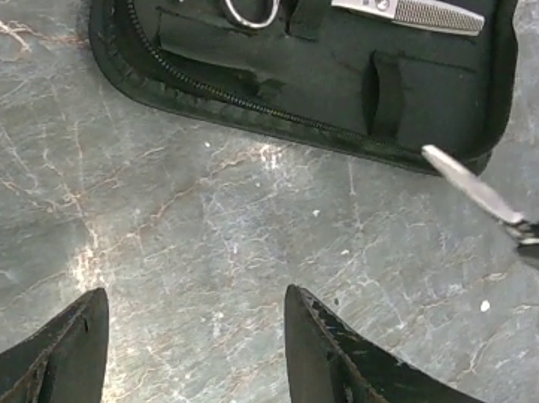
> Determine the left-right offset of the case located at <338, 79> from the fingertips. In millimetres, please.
right 60 millimetres
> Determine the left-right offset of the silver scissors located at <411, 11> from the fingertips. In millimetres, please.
right 98 millimetres
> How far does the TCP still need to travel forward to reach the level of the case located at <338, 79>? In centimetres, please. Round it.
about 13 centimetres
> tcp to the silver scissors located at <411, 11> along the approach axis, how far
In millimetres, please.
about 167 millimetres
